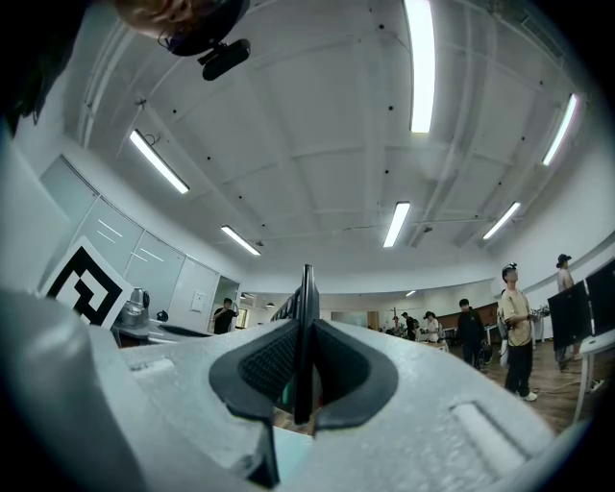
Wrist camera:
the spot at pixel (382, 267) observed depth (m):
3.62
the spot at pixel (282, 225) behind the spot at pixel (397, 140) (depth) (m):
2.03
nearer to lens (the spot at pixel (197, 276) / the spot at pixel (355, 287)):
spot at pixel (197, 276)
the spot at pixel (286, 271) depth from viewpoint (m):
4.19
